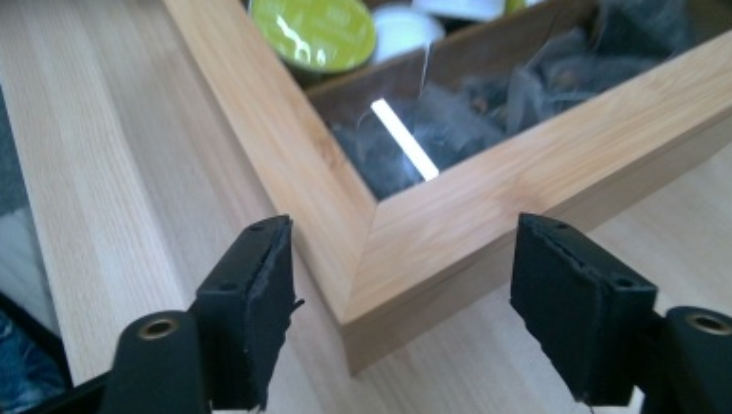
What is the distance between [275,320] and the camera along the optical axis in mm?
78

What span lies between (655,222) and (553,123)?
12.8 cm

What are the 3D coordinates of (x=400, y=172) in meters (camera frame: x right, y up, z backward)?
(0.012, 0.012, -0.144)

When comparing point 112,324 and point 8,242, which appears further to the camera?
point 8,242

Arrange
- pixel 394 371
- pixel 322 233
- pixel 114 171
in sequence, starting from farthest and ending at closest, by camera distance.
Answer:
pixel 114 171
pixel 394 371
pixel 322 233

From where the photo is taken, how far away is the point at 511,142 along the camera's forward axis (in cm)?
10.4

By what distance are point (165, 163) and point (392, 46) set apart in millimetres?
132

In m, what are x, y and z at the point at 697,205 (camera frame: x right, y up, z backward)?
(0.172, 0.001, -0.211)

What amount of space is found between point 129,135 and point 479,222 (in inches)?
8.29

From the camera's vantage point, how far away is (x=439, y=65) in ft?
0.539

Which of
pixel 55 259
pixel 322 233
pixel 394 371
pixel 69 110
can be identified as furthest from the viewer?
pixel 69 110

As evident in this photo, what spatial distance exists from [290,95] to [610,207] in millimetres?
139

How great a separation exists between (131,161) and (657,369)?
0.774 feet

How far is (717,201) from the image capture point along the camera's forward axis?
0.212m

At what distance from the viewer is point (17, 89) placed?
24.3cm

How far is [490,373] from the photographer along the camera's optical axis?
16.8 centimetres

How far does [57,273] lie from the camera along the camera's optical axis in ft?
0.616

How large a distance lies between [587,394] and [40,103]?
297 millimetres

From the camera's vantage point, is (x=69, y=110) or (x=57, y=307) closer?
(x=57, y=307)

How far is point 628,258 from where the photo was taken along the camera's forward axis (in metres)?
0.195

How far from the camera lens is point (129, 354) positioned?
60mm

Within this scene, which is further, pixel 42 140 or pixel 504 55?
pixel 42 140

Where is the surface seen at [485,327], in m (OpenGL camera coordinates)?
(0.052, -0.053, -0.177)
